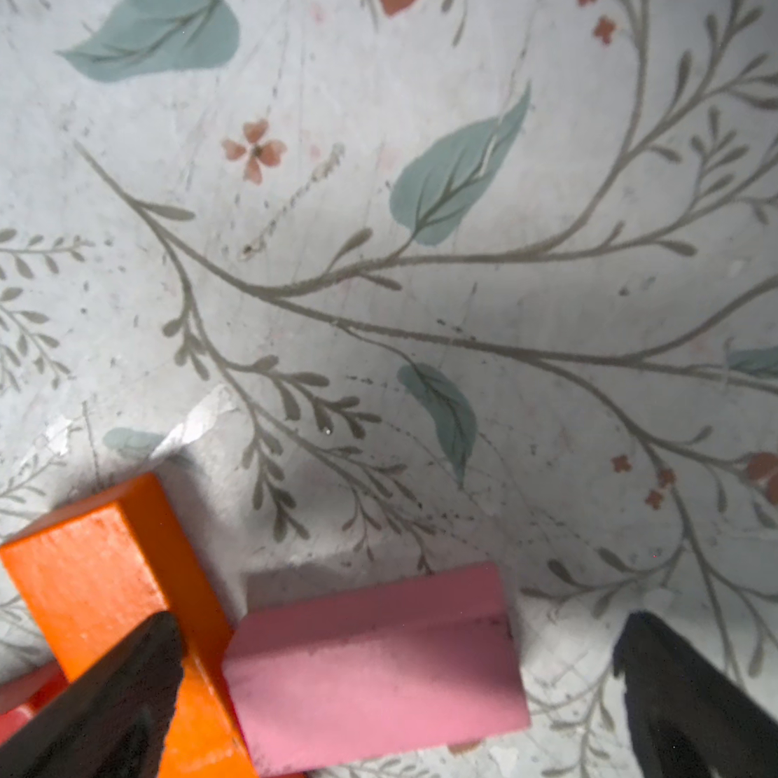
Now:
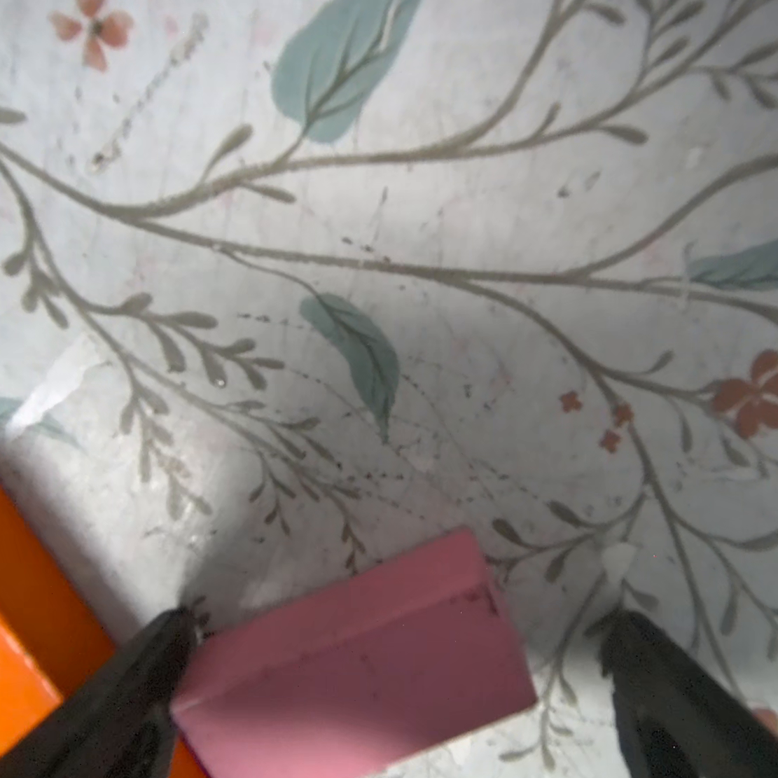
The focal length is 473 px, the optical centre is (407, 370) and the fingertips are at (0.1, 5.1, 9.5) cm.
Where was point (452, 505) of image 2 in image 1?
[514, 545]
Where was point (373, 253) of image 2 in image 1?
[462, 333]
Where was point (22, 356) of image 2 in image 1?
[169, 400]
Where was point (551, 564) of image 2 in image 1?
[598, 602]
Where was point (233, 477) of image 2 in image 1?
[330, 509]
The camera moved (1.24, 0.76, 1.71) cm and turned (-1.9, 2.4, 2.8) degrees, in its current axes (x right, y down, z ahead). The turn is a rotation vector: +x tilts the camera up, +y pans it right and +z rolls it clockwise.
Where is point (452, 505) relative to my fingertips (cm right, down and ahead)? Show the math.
Same point in image 1: (514, 545)
Lens distortion: small
With the camera's turn undone = (514, 545) rotated by (1.9, -2.4, -2.8) degrees = (500, 521)
Shift in x = 500 − 452 = 48 px
Pixels from centre = 500 − 407 = 93 px
Depth = (focal length × move right − pixels from centre × move ahead) / shift = (473 × 1.24 − 93 × 1.71) / 48 = (586.52 − 159.03) / 48 = 427.49 / 48 = 8.9 cm
Right of the camera ≈ 0.8 cm
Down from the camera ≈ 2.4 cm
Offset = (right, down, depth) − fingertips = (0.8, 2.4, 8.9) − (0.1, 5.1, 9.5) = (0.7, -2.7, -0.6) cm
Between the fingers? no
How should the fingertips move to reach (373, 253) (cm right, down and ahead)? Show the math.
Same point in image 1: (462, 333)
Lens distortion: small
With the camera's turn undone = (462, 333) rotated by (1.9, -2.4, -2.8) degrees = (440, 315)
Shift in x = 440 − 373 = 67 px
Pixels from centre = 440 − 407 = 33 px
Depth = (focal length × move right − pixels from centre × move ahead) / shift = (473 × 1.24 − 33 × 1.71) / 67 = (586.52 − 56.43) / 67 = 530.09 / 67 = 7.9 cm
Right of the camera ≈ -0.6 cm
Down from the camera ≈ -1.8 cm
Offset = (right, down, depth) − fingertips = (-0.6, -1.8, 7.9) − (0.1, 5.1, 9.5) = (-0.7, -6.9, -1.6) cm
Between the fingers? no
